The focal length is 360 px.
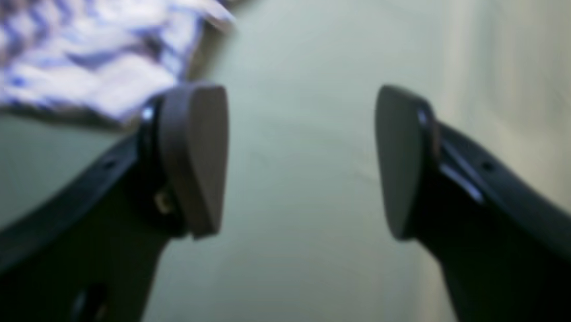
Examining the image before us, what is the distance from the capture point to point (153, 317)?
242 millimetres

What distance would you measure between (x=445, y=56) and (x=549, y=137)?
0.102 meters

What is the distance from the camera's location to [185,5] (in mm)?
302

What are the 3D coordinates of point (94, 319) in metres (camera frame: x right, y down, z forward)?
(-0.036, 0.029, 0.071)

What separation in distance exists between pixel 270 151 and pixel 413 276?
13.3 cm

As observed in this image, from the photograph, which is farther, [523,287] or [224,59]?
[224,59]

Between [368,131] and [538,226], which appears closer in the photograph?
[538,226]

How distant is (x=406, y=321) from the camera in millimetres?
239

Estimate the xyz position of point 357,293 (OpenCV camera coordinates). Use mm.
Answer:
(48, 87, 245)

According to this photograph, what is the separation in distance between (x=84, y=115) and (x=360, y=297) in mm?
241

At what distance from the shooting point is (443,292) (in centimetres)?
24.2

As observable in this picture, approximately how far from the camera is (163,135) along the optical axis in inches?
3.20

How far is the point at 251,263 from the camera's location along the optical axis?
0.251m

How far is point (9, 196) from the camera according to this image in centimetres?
26.3

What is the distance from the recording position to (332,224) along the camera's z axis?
0.258 metres

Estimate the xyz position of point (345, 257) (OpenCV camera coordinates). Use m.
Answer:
(0.042, 0.065, 0.251)

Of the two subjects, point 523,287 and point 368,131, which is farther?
point 368,131

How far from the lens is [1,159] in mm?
270

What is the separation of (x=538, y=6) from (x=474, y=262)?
0.339 meters

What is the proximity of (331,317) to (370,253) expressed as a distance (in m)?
0.049
